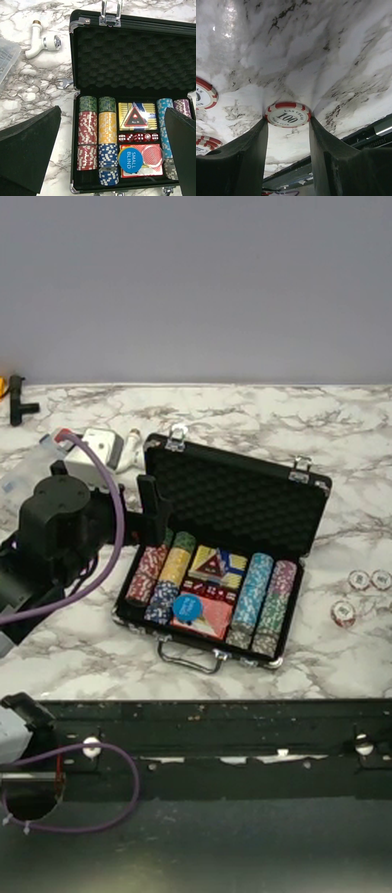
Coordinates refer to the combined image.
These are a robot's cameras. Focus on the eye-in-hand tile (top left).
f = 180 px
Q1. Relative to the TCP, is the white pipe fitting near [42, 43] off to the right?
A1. No.

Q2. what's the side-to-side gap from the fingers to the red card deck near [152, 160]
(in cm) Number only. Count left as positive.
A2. -7.8

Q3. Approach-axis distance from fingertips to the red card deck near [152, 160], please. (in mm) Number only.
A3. 47

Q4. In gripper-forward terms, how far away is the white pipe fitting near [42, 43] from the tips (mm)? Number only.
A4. 293

